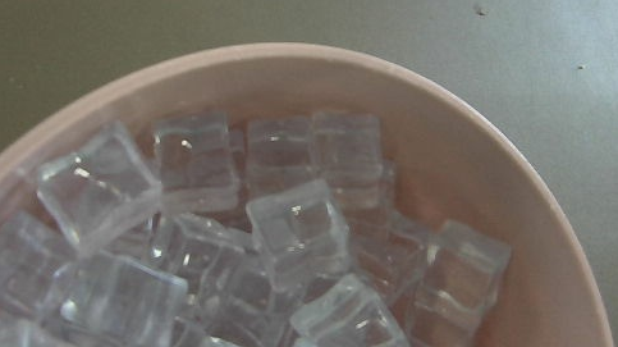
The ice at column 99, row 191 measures 25 millimetres across.
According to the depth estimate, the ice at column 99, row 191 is 145 millimetres from the camera.
